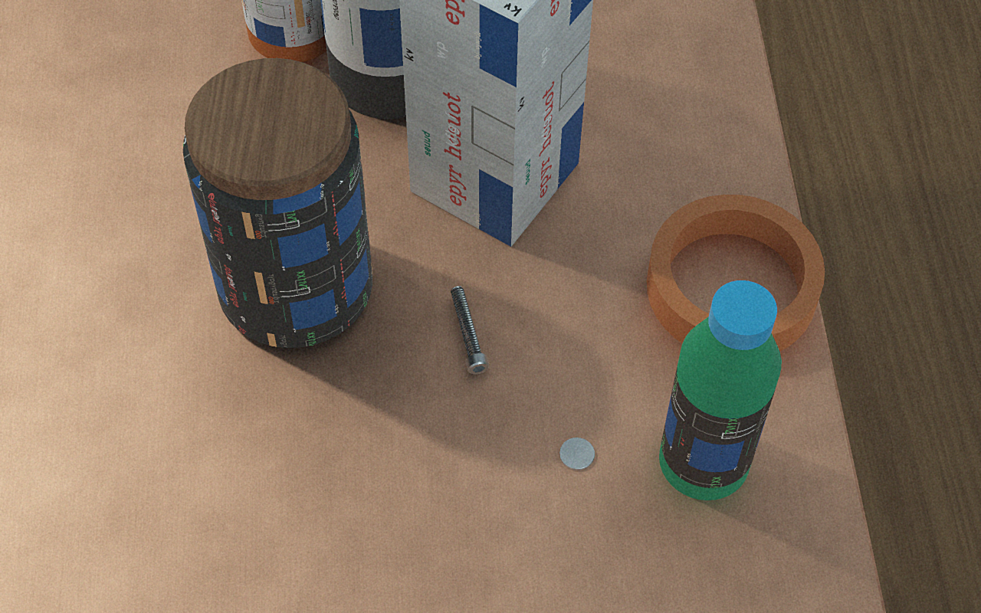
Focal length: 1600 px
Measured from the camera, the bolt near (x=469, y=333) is 89.6 cm away.
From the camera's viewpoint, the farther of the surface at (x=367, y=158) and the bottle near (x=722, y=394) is the surface at (x=367, y=158).
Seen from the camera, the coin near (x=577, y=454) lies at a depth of 86.4 cm.
